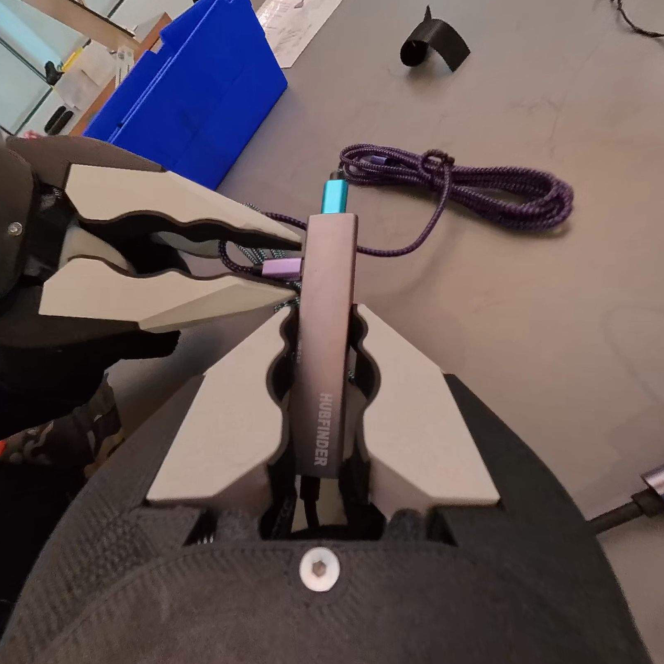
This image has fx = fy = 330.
Question: Order pixel (137, 402) and pixel (223, 295) by distance to the camera: which is closest?
Answer: Pixel (223, 295)

Question: Is the separation between pixel (291, 304) and the camera under 50 millimetres? (yes/no)
Answer: No

Question: Does pixel (143, 82) lie beyond 1000 millimetres of the camera? (yes/no)
Answer: No

Question: Is it pixel (299, 310) or pixel (68, 378) that's farther from the camera?
Answer: Pixel (68, 378)

Question: Estimate how far from the lens pixel (325, 493) is. Use millimeters. Say it as you would aloud.
Answer: One hundred sixty-one millimetres

